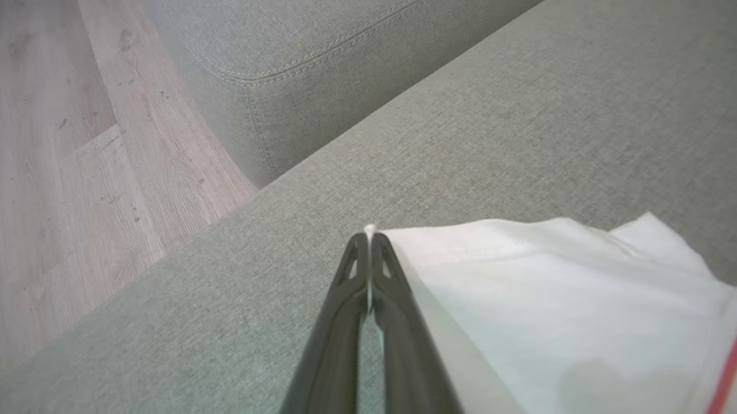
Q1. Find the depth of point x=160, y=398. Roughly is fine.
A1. 12cm

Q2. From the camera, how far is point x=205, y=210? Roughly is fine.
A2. 58cm

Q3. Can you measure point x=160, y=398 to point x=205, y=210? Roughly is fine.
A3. 54cm

